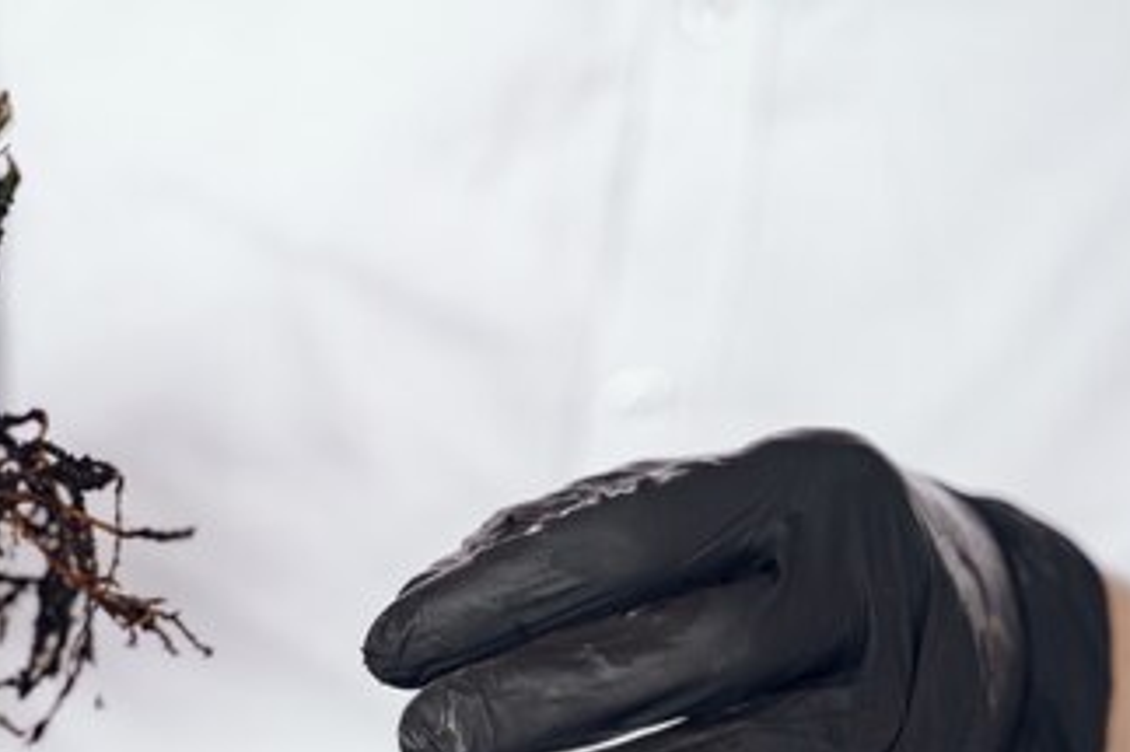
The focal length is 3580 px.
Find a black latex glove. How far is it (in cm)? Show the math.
Location: (757, 666)
Edges: (365, 659), (1107, 673)
Span in the image = sqrt((1107 - 365)^2 + (673 - 659)^2) = 742 px
Real span ≈ 16.1 cm
Depth = focal length * real span / span in the image = 3580 * 16.1 / 742 = 77.7 cm
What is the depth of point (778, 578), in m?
0.775
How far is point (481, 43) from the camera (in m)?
1.091
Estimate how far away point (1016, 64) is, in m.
1.070
